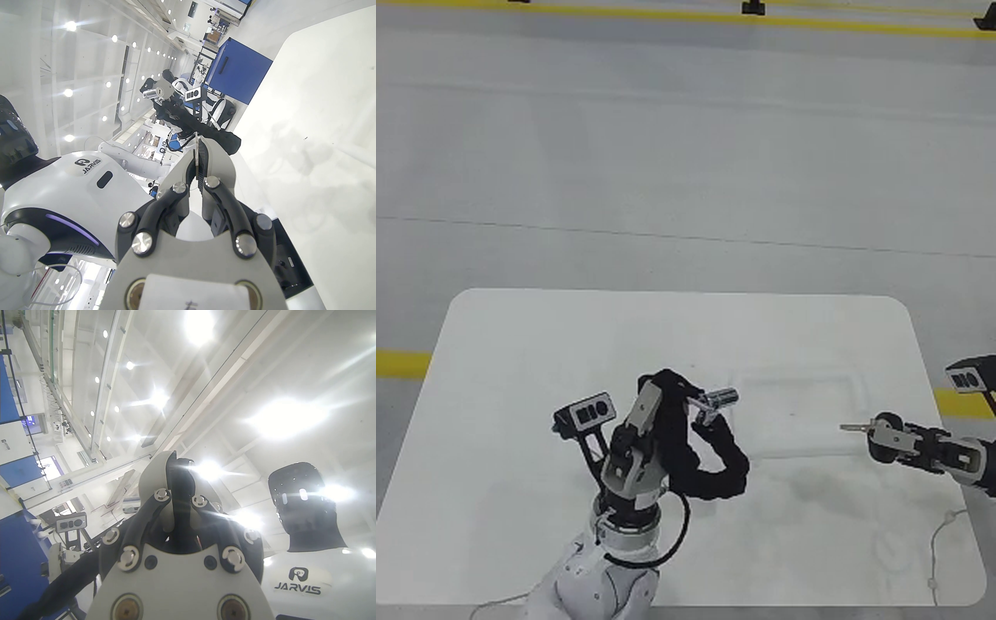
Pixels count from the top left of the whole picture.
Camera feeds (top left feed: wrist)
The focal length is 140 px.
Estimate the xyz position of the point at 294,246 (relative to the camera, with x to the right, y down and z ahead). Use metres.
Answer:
(0.235, 0.228, 0.301)

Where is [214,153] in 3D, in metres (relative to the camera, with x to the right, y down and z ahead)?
(0.019, 0.005, 0.109)

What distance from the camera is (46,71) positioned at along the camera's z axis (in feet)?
8.916

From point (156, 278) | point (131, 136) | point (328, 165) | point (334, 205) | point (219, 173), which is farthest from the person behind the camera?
point (131, 136)

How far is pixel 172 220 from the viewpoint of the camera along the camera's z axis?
81mm

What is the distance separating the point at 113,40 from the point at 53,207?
17.944 feet

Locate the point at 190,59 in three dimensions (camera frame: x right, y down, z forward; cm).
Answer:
(0.3, -393.8, 631.9)

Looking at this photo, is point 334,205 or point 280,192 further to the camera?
point 280,192

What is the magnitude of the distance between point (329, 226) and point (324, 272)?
84mm

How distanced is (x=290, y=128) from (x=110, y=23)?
5473 mm

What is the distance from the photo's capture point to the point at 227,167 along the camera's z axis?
0.334 ft

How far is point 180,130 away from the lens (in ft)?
1.185

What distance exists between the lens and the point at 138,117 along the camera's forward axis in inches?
251.14

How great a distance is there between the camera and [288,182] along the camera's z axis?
382mm

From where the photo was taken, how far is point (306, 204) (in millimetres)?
315

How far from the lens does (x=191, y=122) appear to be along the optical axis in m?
0.339

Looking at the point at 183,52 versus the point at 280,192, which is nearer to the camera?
the point at 280,192

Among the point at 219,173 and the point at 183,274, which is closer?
the point at 183,274

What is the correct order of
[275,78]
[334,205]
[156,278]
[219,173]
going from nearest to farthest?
[156,278] → [219,173] → [334,205] → [275,78]

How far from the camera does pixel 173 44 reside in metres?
6.346

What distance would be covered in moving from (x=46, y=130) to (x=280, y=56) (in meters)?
4.574

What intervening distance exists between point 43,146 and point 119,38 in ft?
12.637

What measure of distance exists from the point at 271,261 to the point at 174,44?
7.880 metres
